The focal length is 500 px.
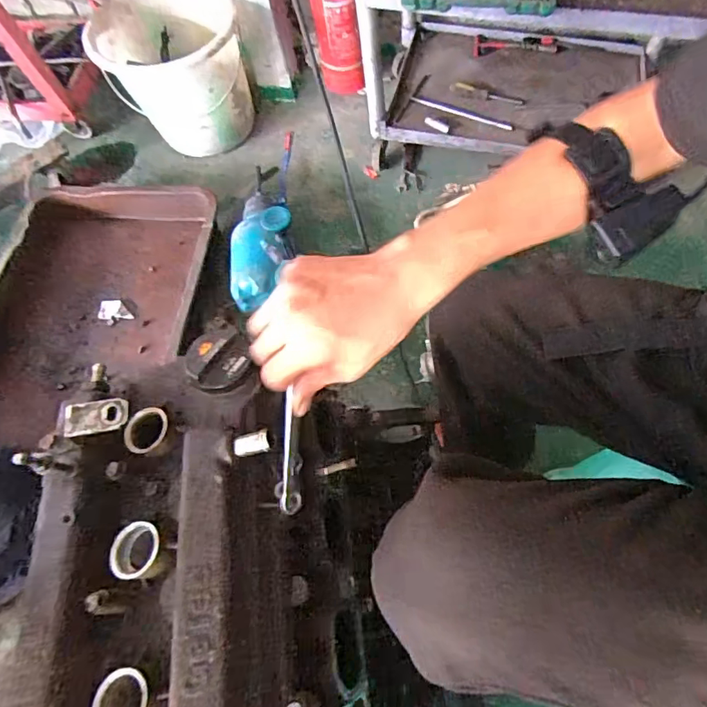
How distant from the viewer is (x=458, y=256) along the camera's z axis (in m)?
0.317

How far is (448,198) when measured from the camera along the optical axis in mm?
1116

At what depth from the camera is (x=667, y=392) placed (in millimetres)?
429

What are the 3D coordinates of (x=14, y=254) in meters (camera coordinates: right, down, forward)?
(-0.726, -0.229, 1.183)

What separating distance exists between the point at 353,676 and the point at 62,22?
1740 mm

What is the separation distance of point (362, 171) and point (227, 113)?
37.3 cm

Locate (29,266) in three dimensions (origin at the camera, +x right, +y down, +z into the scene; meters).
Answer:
(-0.696, -0.203, 1.184)

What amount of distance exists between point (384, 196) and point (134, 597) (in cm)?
108.0

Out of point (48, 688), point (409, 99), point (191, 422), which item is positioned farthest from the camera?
point (409, 99)

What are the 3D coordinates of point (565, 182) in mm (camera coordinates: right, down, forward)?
(144, -116, 312)

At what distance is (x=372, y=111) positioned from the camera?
118.7cm

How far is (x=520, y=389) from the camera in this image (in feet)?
1.830

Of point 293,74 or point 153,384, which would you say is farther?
point 293,74

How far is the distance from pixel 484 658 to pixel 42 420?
41.02 inches

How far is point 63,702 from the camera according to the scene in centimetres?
36.2

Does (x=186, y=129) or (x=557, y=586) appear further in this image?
(x=186, y=129)

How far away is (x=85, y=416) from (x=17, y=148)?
4.433ft

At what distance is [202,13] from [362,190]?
58.7 centimetres

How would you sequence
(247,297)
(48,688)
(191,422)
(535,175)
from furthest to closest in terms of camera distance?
(247,297), (191,422), (48,688), (535,175)

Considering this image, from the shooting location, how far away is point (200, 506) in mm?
387

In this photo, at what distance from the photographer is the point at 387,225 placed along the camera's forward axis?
1.284m

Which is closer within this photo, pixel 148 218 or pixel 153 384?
pixel 153 384

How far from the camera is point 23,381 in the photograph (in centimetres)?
111.4
